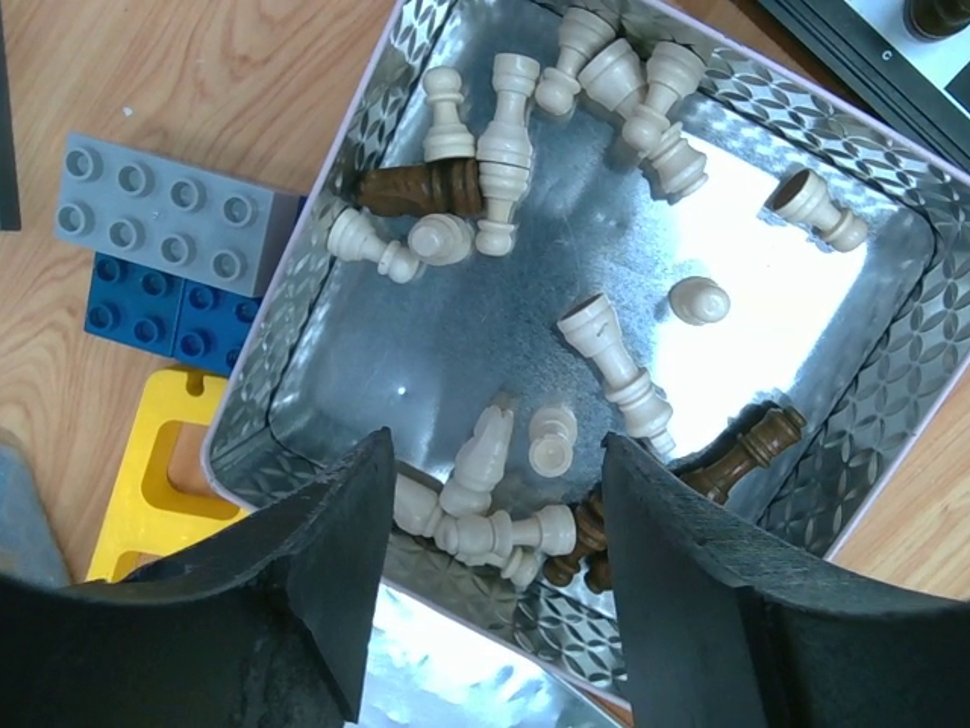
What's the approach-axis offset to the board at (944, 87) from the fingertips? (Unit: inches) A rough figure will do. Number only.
4
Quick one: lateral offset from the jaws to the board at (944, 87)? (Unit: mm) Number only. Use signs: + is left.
-124
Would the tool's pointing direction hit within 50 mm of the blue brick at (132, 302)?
nope
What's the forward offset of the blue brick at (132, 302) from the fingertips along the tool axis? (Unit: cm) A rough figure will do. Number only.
7
